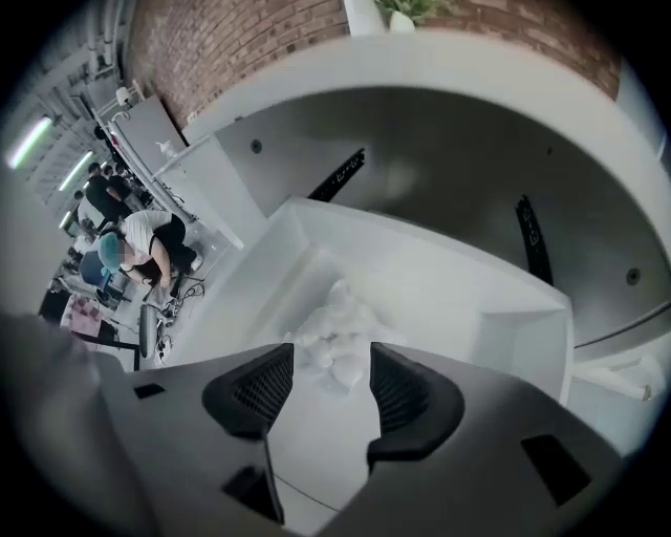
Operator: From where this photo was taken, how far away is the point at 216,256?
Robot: 1089 millimeters
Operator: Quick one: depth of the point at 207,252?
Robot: 1122 millimeters
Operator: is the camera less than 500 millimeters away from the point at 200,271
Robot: No
